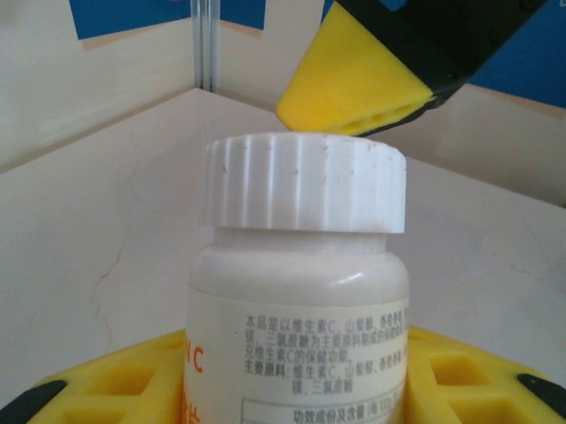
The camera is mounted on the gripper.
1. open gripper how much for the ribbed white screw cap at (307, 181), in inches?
0.6
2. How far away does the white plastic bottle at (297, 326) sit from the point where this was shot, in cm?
5.0
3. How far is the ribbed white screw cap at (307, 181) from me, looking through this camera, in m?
0.051
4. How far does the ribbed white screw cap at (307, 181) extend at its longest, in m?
0.036
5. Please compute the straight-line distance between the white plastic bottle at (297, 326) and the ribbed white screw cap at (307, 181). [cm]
2.1
